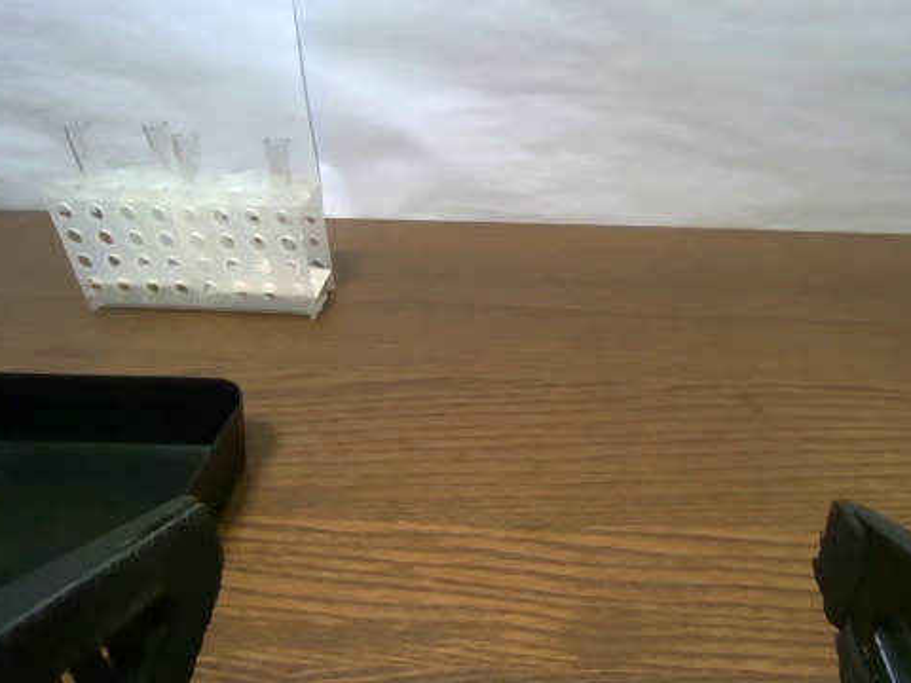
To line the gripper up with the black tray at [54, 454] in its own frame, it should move 10.2 inches left and 5.5 inches down.
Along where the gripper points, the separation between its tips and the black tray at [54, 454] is 7.6 inches.
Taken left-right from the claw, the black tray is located 10.2 inches left.
